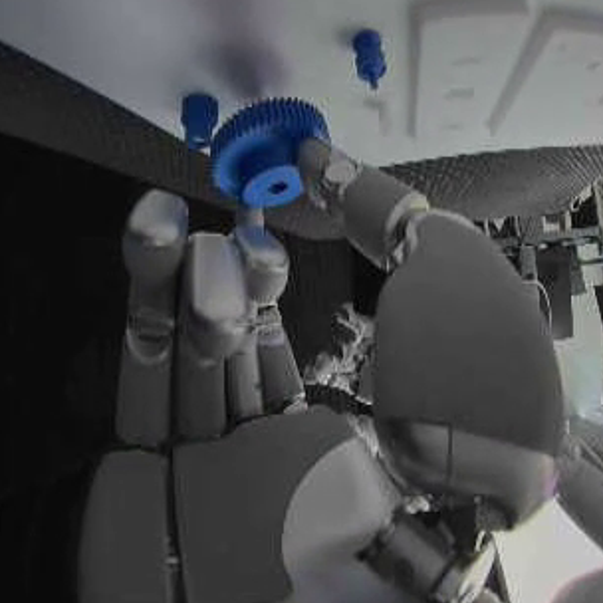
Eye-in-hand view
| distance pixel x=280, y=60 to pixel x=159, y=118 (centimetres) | 9 |
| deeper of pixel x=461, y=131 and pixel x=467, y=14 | pixel x=461, y=131 |
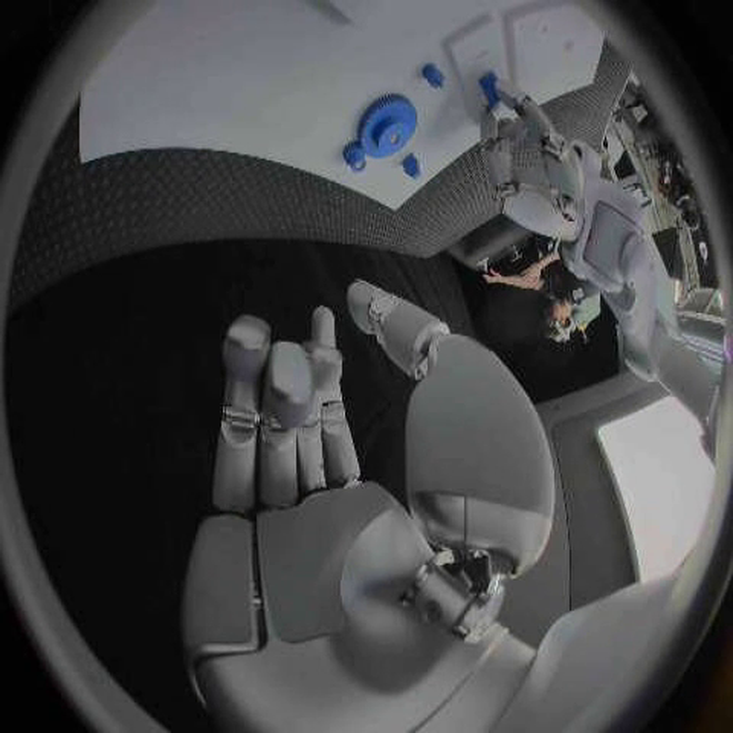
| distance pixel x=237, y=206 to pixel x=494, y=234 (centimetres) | 170 |
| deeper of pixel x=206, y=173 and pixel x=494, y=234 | pixel x=494, y=234 |
